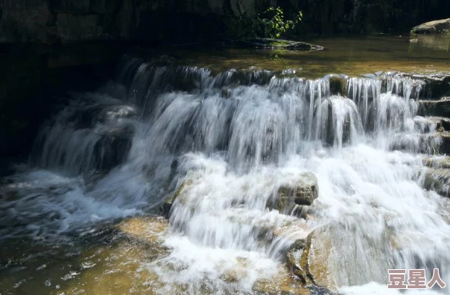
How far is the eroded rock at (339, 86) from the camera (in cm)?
645.7
